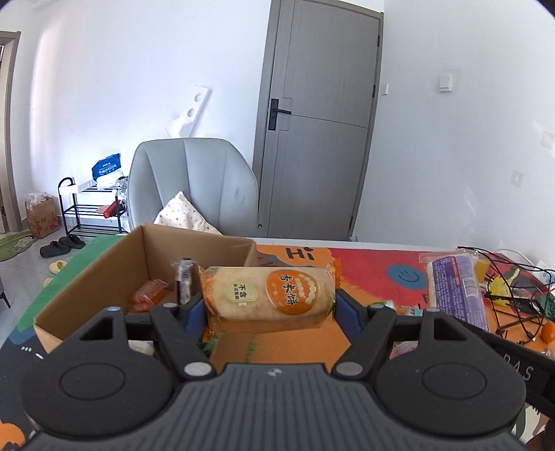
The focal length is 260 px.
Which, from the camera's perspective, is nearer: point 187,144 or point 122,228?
point 187,144

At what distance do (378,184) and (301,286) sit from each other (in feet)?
5.629

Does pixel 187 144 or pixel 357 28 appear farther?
pixel 357 28

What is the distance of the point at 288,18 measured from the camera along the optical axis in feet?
4.444

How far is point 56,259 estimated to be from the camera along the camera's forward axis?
1.391 m

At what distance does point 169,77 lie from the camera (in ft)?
4.846

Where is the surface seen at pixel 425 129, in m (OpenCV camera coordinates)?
(0.796, -0.543, 1.114)

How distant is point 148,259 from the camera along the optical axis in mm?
310

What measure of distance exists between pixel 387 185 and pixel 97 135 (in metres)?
2.166

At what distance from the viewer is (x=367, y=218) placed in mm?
1805

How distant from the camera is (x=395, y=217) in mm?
1430

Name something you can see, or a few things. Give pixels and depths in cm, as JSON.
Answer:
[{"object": "grey chair", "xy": [194, 184], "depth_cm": 86.3}, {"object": "open cardboard box", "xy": [87, 278], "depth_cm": 19.5}, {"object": "dark stick snack", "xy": [184, 281], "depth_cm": 29.2}, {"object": "orange rice-cracker packet", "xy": [269, 295], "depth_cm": 12.2}]

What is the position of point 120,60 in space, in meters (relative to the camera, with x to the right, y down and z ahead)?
(-1.151, -1.284, 1.355)

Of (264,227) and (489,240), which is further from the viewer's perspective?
(264,227)

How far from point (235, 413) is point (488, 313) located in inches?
19.93

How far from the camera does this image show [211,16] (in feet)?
4.283

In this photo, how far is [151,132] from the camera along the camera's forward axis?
5.348ft

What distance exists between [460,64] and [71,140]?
2.649 metres
